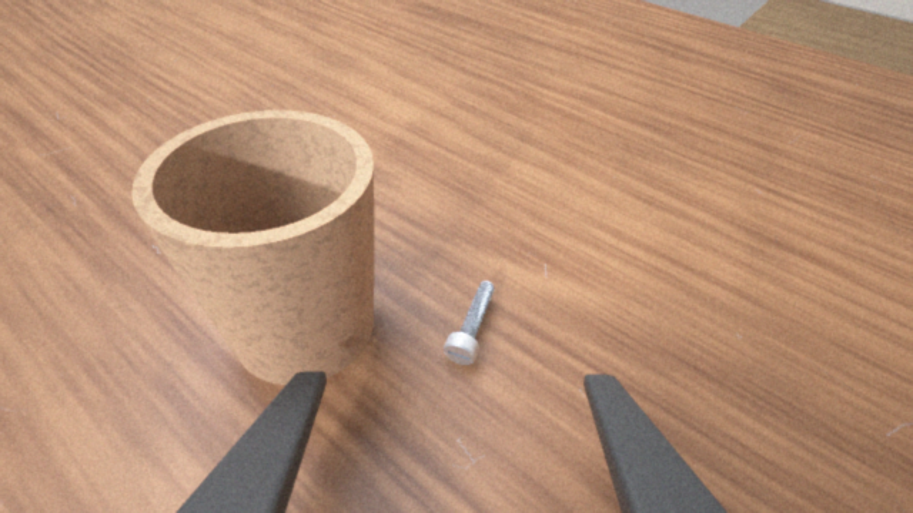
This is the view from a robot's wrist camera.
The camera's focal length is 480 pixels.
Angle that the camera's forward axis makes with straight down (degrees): 44
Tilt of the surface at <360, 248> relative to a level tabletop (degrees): 86
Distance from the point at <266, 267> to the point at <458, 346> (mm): 58
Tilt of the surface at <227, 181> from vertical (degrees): 4
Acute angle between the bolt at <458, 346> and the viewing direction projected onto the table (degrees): 17
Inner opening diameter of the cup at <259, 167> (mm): 41
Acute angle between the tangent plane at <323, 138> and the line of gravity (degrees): 3
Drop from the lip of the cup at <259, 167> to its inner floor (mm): 54
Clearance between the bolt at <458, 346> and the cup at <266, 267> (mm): 22
